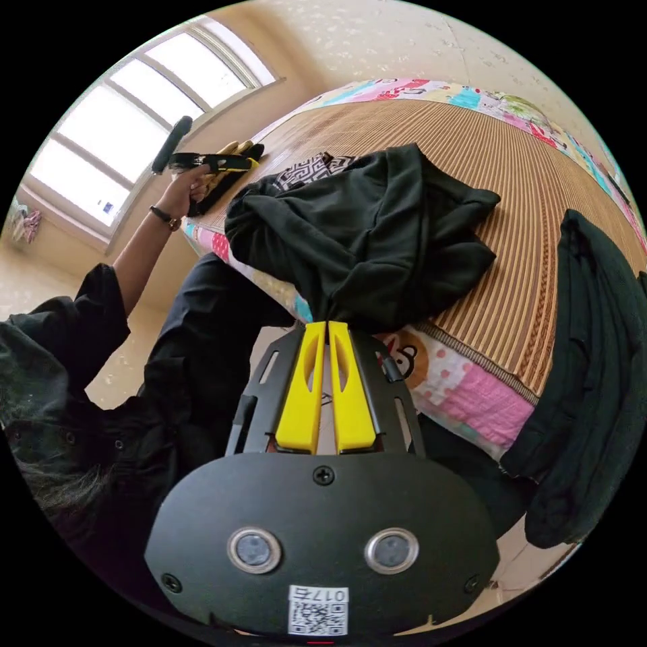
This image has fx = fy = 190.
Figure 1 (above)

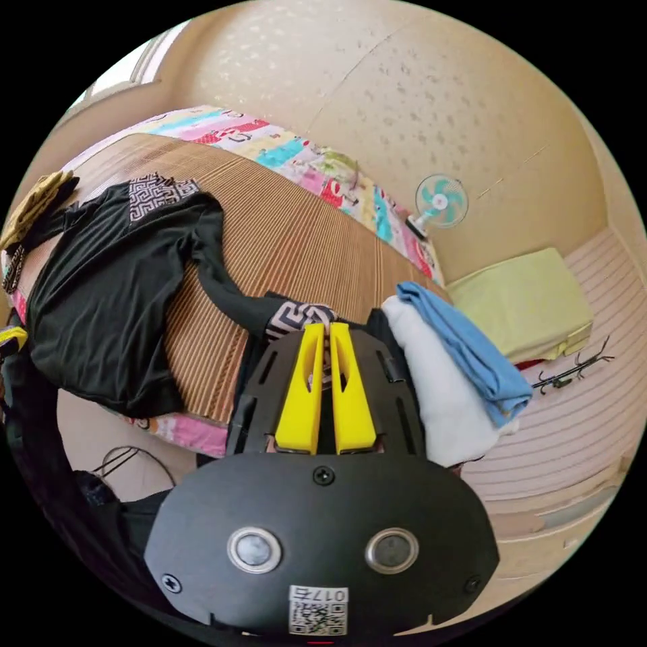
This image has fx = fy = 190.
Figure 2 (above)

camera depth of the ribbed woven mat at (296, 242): 569 millimetres
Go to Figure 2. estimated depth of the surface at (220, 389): 321 millimetres
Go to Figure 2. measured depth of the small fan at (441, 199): 1019 millimetres
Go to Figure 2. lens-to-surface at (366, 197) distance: 1064 millimetres
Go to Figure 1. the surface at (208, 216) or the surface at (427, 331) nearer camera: the surface at (427, 331)
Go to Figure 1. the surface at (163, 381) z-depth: 302 millimetres
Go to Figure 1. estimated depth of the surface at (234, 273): 469 millimetres
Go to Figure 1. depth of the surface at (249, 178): 502 millimetres
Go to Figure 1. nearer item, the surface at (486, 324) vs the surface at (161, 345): the surface at (486, 324)
